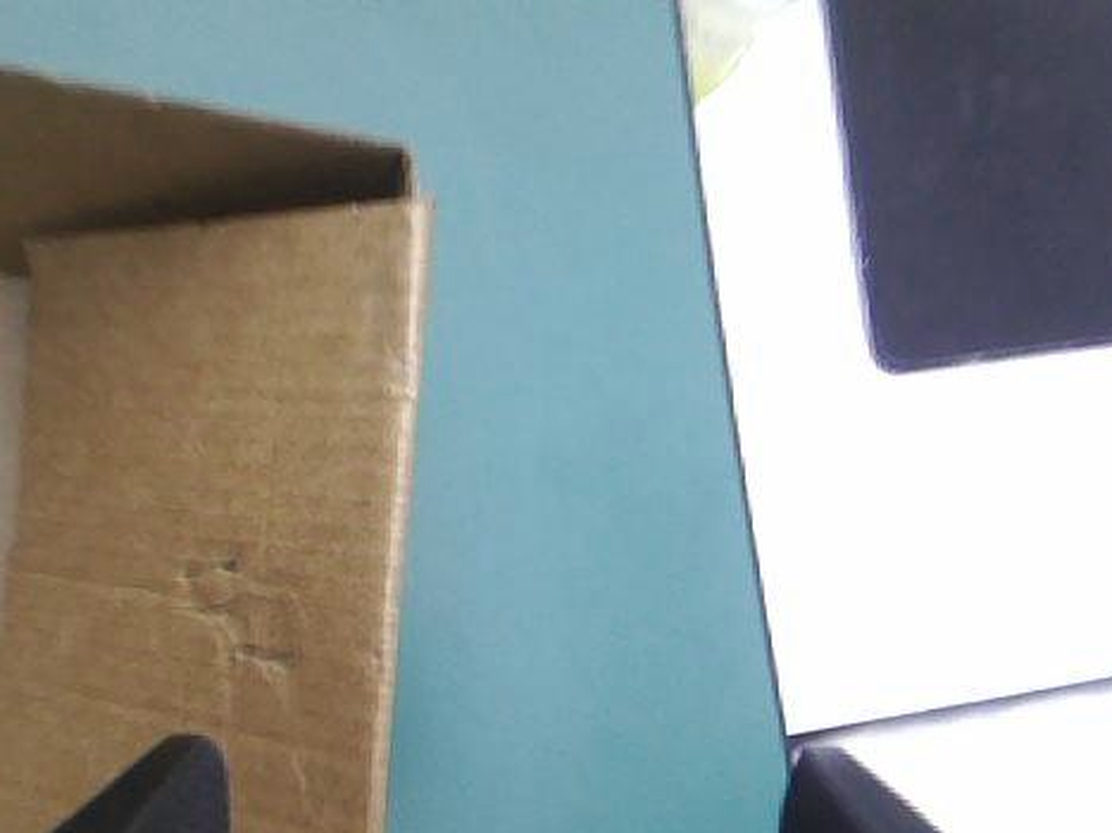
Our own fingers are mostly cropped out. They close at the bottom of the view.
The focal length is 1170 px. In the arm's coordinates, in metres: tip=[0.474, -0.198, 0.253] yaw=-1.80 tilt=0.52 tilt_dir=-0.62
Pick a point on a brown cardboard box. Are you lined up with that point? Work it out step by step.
Brown cardboard box: at (227, 267)
Where the gripper would land: (403, 760)
Error right in the image ≈ -0.031 m
Error up in the image ≈ 0.085 m
Image right, in the arm's axes = (cos(yaw), sin(yaw)) = (cos(-1.80), sin(-1.80)) = (-0.227, -0.974)
Image up, in the arm's axes = (-sin(yaw), cos(yaw)) = (0.974, -0.227)
Move = error right × image right + error up × image up = -0.031 × (-0.227, -0.974) + 0.085 × (0.974, -0.227) = (0.090, 0.011) m
Target = tip + move = (0.474, -0.198) + (0.090, 0.011) = (0.564, -0.187) m
Length of the move = √(0.090² + 0.011²) = 0.091 m
Lined up (within 0.02 m)? 0.091 ≥ 0.02, so no
